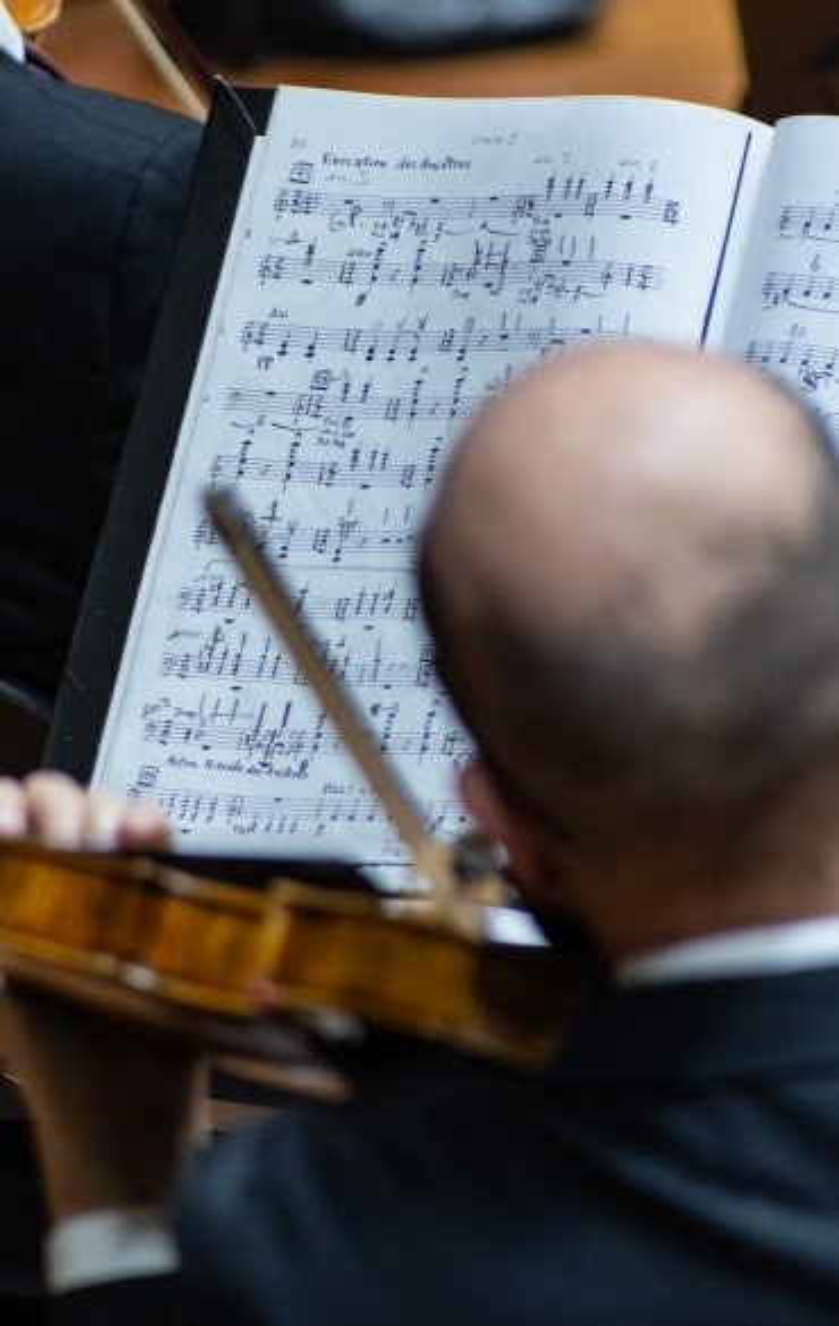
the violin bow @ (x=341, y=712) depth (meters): 0.98
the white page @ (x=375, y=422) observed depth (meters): 1.20
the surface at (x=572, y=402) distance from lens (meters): 0.81
